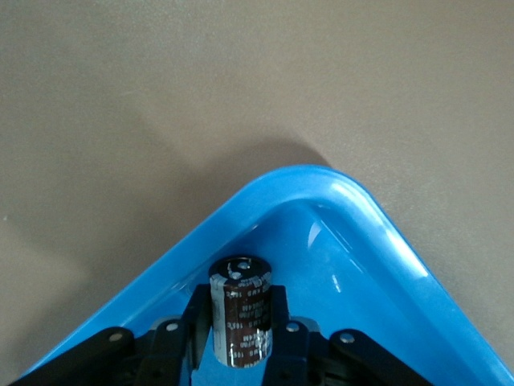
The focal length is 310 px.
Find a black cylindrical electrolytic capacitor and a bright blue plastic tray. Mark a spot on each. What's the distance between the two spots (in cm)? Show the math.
Black cylindrical electrolytic capacitor: pixel (239, 322), depth ≈ 13.6 cm
Bright blue plastic tray: pixel (378, 233), depth ≈ 12.7 cm
Difference across the image ≈ 7.0 cm
Depth difference = 13.6 − 12.7 = 0.9 cm
Distance = √(difference across the image² + depth difference²) = √(7.0² + 0.9²) = 7.1 cm
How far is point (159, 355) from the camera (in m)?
0.095
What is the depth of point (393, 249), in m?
0.130
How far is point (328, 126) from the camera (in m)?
0.145
